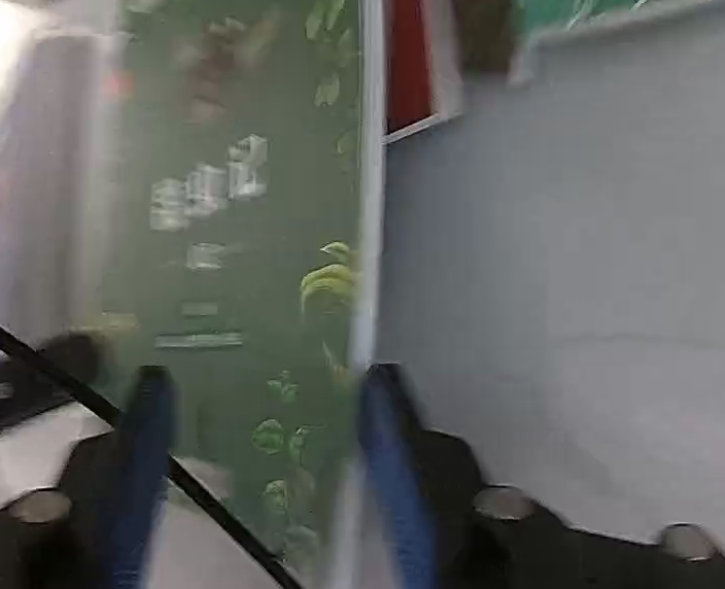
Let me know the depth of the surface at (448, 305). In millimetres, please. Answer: 142
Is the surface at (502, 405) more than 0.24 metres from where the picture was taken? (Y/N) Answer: N
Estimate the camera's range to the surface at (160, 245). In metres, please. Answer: 0.208
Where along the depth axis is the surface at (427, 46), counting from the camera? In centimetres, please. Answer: 14.4
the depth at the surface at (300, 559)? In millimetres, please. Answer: 144
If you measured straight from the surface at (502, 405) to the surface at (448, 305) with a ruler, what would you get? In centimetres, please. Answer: 2.6
